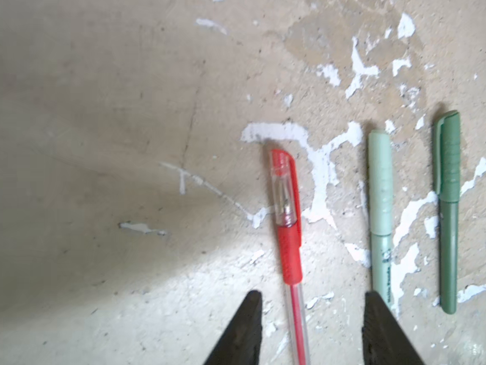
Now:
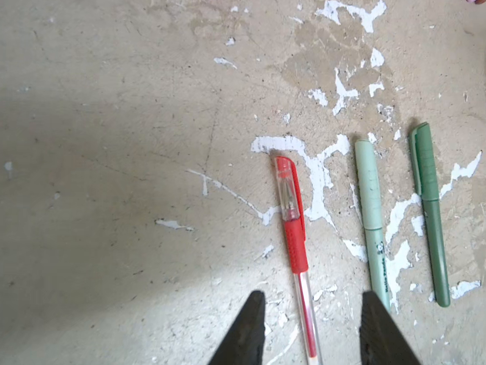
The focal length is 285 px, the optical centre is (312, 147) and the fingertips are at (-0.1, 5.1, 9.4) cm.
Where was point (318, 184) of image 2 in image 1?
[321, 181]
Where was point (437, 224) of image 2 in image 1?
[453, 227]
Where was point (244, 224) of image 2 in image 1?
[230, 227]
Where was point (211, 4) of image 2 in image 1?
out of view
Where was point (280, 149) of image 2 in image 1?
[277, 139]
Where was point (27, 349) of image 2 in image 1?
out of view
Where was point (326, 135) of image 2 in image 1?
[335, 122]
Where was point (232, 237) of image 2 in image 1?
[214, 242]
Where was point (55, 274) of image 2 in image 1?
out of view
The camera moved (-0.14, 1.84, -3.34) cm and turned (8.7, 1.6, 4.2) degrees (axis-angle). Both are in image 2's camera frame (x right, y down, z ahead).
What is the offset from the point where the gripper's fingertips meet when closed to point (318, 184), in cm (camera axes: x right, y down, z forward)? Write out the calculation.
In image 1: (321, 181)
Lens distortion: small
Corrected for the turn = (321, 181) rotated by (-8.7, -1.6, -4.2) degrees = (317, 225)
Shift in y = 225 - 184 = 41 px
Pixels from centre = 225 - 147 = 78 px
Depth = (focal length * move down - pixels from centre * move ahead) / shift = (285 * 1.84 - 78 * (-3.34)) / 41 = (524.4 - (-260.52)) / 41 = 784.92 / 41 = 19.1 cm
Right of the camera ≈ 0.4 cm
Down from the camera ≈ 2.3 cm
Offset = (right, down, depth) - fingertips = (0.4, 2.3, 19.1) - (-0.1, 5.1, 9.4) = (0.5, -2.8, 9.7) cm
Between the fingers? no
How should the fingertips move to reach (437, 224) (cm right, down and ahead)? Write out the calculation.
In image 1: (453, 227)
Lens distortion: small
Corrected for the turn = (453, 227) rotated by (-8.7, -1.6, -4.2) degrees = (458, 264)
Shift in y = 264 - 224 = 40 px
Pixels from centre = 264 - 147 = 117 px
Depth = (focal length * move down - pixels from centre * move ahead) / shift = (285 * 1.84 - 117 * (-3.34)) / 40 = (524.4 - (-390.78)) / 40 = 915.18 / 40 = 22.9 cm
Right of the camera ≈ 10.0 cm
Down from the camera ≈ 5.7 cm
Offset = (right, down, depth) - fingertips = (10.0, 5.7, 22.9) - (-0.1, 5.1, 9.4) = (10.1, 0.6, 13.5) cm
Between the fingers? no
